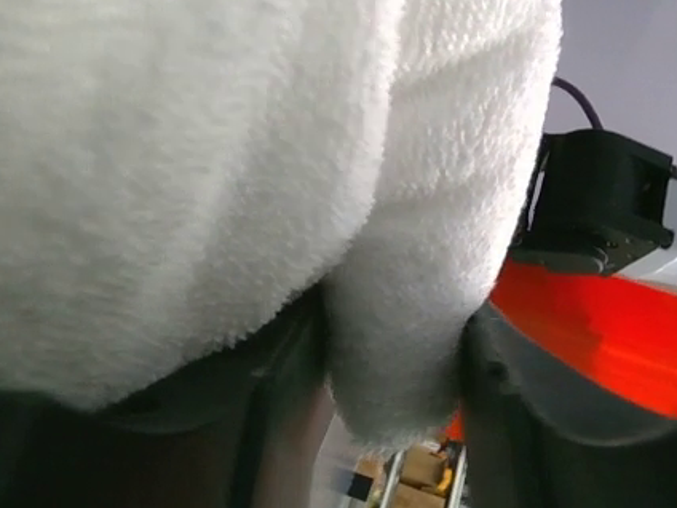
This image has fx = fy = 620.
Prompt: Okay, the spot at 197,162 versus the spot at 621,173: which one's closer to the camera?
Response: The spot at 197,162

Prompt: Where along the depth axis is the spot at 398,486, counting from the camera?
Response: 2.731 metres

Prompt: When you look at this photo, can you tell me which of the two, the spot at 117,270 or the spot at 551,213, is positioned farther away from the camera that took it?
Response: The spot at 551,213

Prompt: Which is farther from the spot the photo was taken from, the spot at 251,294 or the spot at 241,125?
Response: The spot at 251,294

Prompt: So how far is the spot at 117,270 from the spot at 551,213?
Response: 0.320 metres

